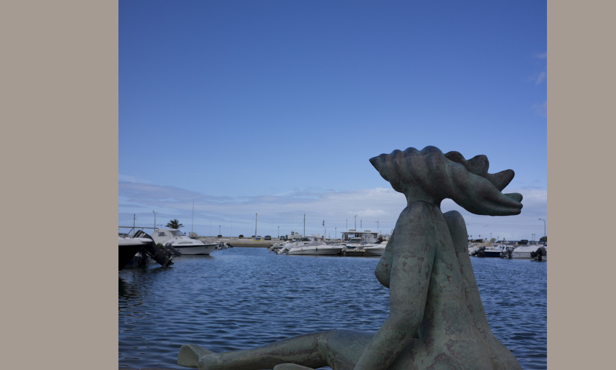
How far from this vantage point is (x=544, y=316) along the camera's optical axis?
44.8 ft

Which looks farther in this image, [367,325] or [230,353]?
[367,325]

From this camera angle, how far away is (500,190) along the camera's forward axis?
133 inches

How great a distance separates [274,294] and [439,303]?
591 inches

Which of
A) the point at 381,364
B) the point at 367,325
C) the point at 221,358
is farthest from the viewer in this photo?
the point at 367,325

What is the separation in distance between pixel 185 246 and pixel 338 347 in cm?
4556

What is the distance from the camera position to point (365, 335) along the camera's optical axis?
3824 millimetres

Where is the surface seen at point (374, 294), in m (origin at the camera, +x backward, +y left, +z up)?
(-17.25, -2.17, -3.56)

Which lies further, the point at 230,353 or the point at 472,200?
the point at 230,353

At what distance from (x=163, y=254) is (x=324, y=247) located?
25.9 metres

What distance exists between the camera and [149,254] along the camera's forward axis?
3632cm

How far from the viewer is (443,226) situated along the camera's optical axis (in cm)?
343

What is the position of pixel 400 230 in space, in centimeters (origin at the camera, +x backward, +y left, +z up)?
(-338, -58, -29)

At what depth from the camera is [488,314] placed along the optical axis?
12544 millimetres

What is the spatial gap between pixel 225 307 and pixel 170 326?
130 inches

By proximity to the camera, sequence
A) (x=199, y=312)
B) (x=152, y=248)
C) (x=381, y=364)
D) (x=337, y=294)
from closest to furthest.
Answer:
(x=381, y=364) < (x=199, y=312) < (x=337, y=294) < (x=152, y=248)

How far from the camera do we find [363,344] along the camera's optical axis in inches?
146

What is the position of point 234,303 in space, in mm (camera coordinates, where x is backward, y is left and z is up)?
(-14986, 2052, -3317)

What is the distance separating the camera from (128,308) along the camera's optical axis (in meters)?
15.1

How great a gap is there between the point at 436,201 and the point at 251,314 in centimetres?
973

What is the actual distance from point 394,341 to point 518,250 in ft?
210

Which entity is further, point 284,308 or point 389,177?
point 284,308

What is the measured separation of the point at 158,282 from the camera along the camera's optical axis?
83.6ft
